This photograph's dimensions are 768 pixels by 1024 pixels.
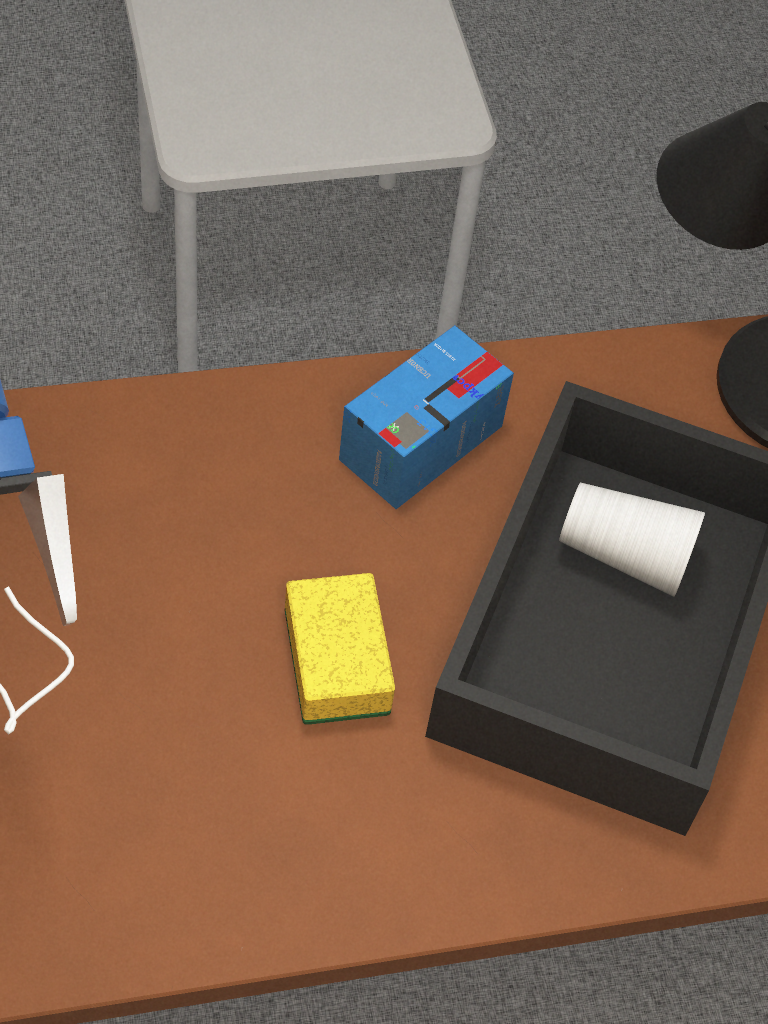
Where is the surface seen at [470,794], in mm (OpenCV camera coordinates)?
(62, 203, 1309)

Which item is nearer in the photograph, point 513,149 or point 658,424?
point 658,424

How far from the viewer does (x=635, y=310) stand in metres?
2.814

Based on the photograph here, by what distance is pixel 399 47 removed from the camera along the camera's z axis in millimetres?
2431

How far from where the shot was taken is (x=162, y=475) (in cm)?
144.5

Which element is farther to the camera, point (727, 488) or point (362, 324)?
point (362, 324)

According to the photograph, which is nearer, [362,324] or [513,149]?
[362,324]

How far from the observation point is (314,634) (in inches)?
52.27

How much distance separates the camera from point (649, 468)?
1463mm

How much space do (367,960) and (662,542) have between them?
382 millimetres

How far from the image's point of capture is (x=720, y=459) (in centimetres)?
142.2

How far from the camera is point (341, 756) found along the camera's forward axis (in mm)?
1318

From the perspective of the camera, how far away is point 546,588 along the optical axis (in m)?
1.410

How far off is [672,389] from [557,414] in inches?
6.49

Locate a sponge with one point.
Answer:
(338, 648)

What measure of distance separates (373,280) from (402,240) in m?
0.098

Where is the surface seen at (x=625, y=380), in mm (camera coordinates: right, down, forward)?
(204, -111, 1539)

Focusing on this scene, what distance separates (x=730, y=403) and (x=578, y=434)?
145 millimetres
